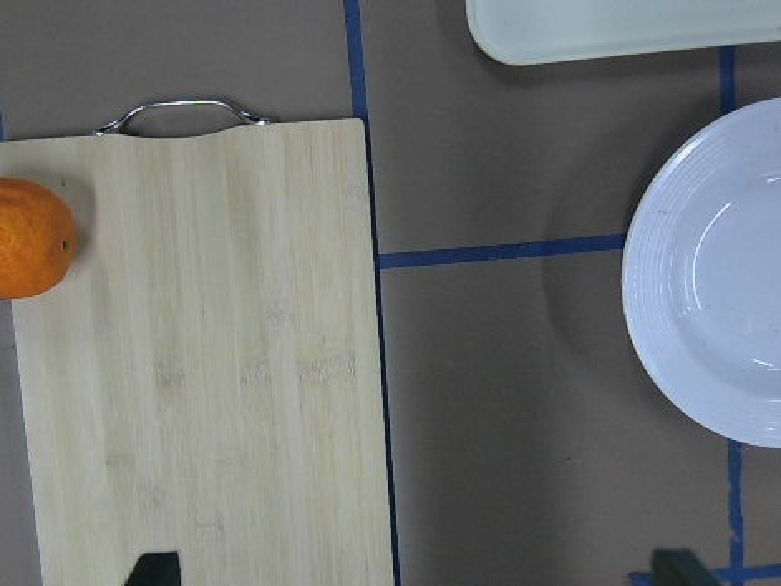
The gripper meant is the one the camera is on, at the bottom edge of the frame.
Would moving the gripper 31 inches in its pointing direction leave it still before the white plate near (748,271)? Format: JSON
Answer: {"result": false}
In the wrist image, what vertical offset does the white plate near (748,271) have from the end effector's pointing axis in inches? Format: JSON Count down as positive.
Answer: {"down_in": -1.4}
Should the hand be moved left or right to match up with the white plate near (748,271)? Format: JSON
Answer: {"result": "right"}
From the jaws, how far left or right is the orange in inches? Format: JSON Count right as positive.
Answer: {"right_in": -8.1}
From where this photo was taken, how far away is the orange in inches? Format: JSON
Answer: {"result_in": 17.1}
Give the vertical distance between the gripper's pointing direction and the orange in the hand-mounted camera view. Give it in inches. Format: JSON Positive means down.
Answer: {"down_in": -2.5}
